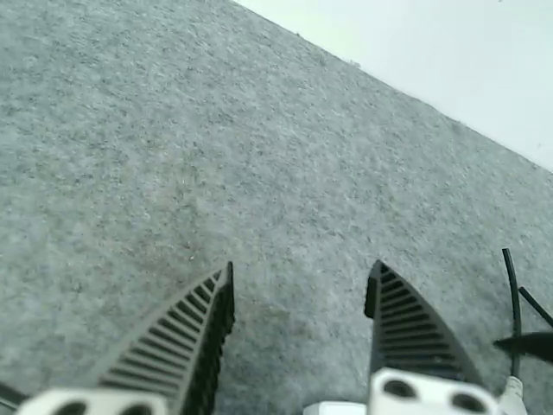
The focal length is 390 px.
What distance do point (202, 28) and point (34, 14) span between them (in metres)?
0.10

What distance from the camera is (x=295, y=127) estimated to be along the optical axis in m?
0.25

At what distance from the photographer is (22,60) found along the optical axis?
0.580 feet

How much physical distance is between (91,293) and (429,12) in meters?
0.32

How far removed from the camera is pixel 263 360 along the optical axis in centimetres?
17.5

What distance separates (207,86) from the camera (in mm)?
229

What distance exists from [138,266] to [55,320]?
3.6cm

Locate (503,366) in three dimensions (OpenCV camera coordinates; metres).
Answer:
(0.152, 0.104, 0.252)

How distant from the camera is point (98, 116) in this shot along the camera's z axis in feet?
0.60

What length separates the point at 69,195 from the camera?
0.16 metres

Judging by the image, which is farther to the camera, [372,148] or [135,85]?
[372,148]

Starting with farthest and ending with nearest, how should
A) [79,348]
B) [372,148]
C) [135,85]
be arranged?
1. [372,148]
2. [135,85]
3. [79,348]

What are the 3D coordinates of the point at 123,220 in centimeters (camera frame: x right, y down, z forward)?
(-6.2, 0.7, 17.1)

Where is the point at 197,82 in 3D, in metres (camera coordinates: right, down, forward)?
(-0.040, -0.071, 0.226)

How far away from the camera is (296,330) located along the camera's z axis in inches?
7.51

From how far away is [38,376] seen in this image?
0.439 feet

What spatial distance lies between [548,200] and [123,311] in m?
0.39

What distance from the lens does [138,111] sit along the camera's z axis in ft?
0.64

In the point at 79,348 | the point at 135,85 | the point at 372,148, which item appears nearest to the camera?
the point at 79,348

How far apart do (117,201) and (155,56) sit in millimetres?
94

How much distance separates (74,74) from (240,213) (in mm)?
103

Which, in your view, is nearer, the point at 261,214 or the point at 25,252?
the point at 25,252

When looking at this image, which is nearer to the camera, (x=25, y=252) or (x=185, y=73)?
(x=25, y=252)
